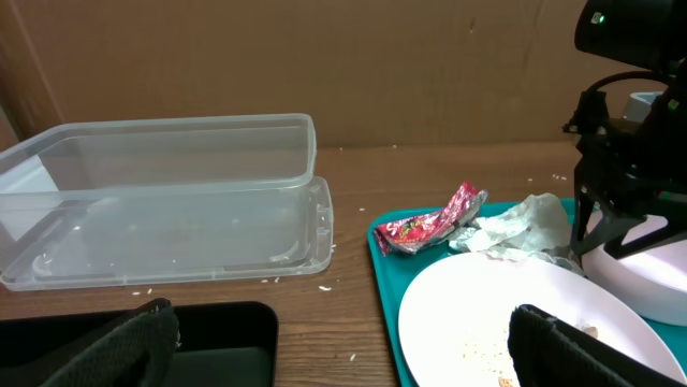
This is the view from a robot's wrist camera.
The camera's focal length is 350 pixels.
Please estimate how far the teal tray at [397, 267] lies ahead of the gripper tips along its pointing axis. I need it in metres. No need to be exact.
0.21 metres.

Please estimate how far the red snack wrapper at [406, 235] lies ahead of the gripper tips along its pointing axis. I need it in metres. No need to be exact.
0.24 metres.

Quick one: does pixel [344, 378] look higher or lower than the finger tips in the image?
Lower.

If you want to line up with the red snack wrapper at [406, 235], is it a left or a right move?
Right.

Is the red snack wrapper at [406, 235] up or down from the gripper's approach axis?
Down.

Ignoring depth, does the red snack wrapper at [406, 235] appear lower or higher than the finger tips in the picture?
Higher.

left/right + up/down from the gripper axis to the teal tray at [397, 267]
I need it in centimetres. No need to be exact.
5 centimetres to the right; 15 centimetres down.

